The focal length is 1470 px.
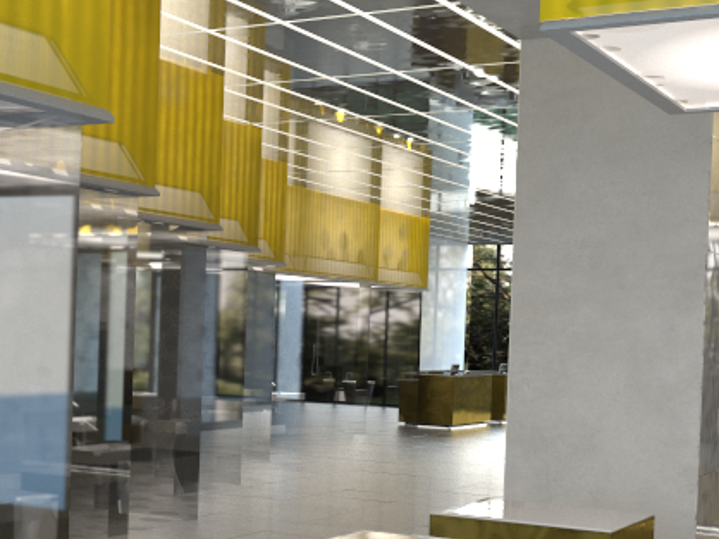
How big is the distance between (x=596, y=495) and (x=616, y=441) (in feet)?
1.73

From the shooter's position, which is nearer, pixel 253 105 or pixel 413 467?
pixel 253 105

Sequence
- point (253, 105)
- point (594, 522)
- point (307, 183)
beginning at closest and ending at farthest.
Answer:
1. point (594, 522)
2. point (253, 105)
3. point (307, 183)

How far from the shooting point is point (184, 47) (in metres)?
18.1

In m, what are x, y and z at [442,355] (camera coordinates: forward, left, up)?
(53.98, -2.61, -2.95)

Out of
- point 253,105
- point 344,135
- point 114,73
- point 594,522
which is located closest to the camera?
point 594,522

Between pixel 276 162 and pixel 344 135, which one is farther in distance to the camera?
pixel 276 162

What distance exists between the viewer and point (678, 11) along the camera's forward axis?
8.33 meters

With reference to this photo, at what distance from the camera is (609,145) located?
15.2 meters

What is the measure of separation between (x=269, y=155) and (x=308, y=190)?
6497 mm

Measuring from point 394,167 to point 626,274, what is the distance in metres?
16.7

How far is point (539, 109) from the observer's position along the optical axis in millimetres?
15389

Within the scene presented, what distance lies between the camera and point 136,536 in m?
17.9

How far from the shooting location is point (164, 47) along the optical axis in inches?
716

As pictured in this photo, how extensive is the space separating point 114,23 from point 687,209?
5327mm

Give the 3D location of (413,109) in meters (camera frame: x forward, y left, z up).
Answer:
(23.56, -0.71, 2.36)

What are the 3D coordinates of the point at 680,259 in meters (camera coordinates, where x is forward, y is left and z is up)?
(14.91, -2.67, 0.06)

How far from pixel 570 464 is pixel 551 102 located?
3382mm

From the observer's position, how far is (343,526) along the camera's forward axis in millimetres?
20424

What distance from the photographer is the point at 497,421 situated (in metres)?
49.9

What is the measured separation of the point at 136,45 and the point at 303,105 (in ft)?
27.7

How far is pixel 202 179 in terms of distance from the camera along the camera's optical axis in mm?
19665
